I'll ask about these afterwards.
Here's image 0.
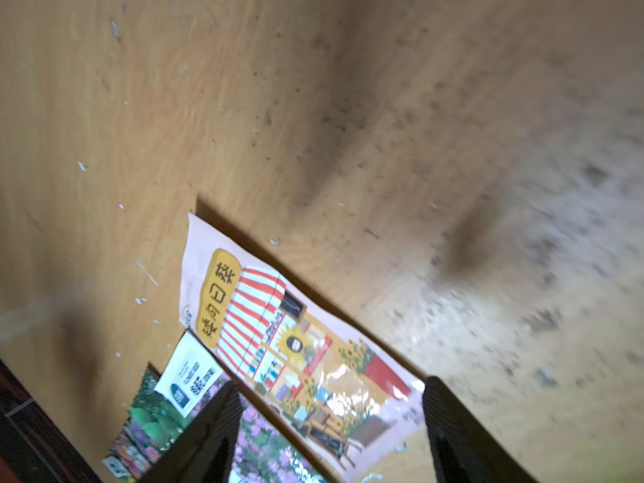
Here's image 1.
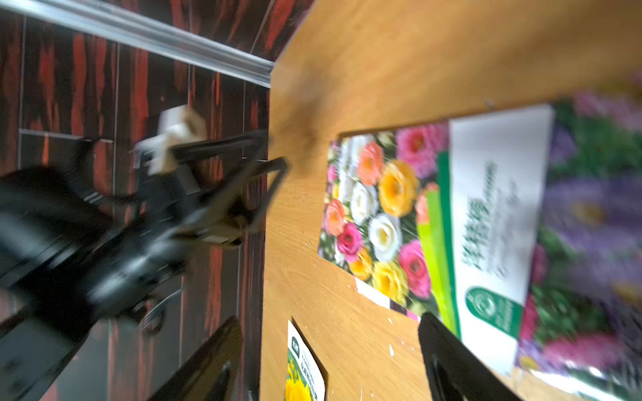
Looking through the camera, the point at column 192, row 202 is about one hundred sixty-four millimetres away.
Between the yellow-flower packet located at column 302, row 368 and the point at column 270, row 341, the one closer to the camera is the yellow-flower packet located at column 302, row 368.
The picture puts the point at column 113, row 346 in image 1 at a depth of four hundred twenty-seven millimetres.
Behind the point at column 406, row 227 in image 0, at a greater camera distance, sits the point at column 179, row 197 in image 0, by fifty-eight millimetres.
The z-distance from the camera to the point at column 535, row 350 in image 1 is one hundred two millimetres.
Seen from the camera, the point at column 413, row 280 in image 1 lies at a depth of one hundred fifty-seven millimetres.
